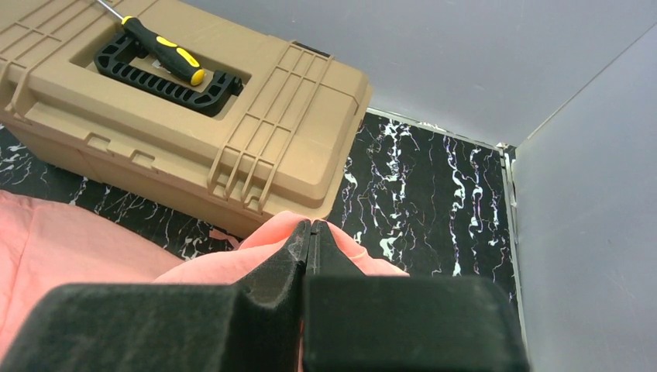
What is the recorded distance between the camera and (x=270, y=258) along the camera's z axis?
0.099 metres

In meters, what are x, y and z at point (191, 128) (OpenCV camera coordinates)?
(-0.136, -0.061, 0.331)

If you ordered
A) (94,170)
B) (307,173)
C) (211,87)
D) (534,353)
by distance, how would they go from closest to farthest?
1. (307,173)
2. (211,87)
3. (94,170)
4. (534,353)

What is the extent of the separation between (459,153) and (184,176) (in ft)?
1.841

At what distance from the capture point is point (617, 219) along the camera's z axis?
46.8 cm

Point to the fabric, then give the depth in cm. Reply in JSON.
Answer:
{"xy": [78, 240], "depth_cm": 42.9}

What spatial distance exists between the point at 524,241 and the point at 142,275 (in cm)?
64.0

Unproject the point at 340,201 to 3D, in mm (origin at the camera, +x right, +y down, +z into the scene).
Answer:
(20, 20, 582)

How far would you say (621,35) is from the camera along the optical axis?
520 millimetres

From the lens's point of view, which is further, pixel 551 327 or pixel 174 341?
pixel 551 327

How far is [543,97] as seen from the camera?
63.6 cm

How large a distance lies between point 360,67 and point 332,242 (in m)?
0.601

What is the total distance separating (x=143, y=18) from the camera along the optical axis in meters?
0.391

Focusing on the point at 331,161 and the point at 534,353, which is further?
the point at 534,353

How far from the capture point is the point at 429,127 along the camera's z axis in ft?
2.375

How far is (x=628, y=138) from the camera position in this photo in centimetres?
48.8

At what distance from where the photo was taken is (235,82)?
1.243 ft

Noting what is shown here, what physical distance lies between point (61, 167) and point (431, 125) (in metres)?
0.673
